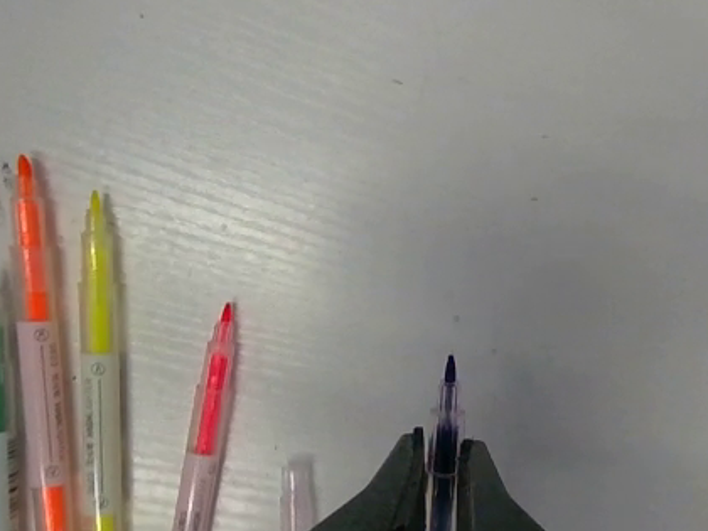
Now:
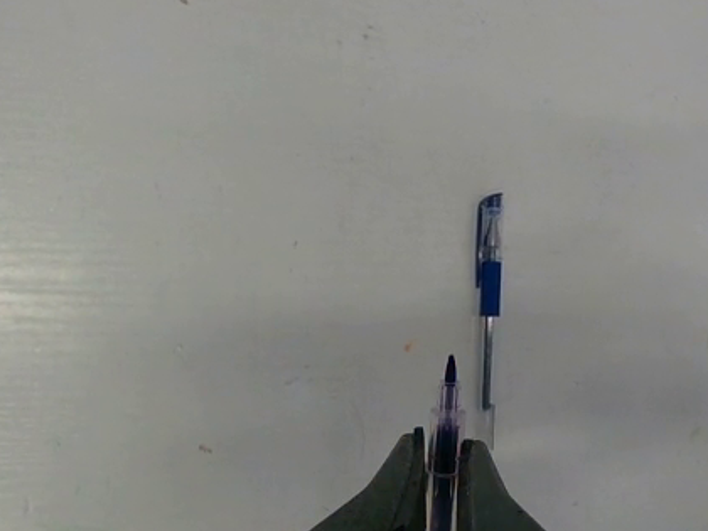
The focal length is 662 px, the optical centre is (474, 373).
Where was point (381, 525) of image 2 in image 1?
on the gripper
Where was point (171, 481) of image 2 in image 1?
out of view
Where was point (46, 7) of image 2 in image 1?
[624, 330]
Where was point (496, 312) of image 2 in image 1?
out of view
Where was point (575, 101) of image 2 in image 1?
out of view
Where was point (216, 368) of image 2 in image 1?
out of view
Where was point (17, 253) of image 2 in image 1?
out of view
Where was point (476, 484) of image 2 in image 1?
on the gripper
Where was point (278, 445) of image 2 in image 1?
out of view
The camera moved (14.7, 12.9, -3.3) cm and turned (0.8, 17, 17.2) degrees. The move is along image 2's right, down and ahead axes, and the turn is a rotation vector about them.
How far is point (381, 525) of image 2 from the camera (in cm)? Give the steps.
Match in image 1: it moves with the camera, so can't triangulate
Estimated depth ≈ 9.2 cm
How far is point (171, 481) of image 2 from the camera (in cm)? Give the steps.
Match in image 1: out of view, so can't triangulate
Estimated depth ≈ 29.0 cm
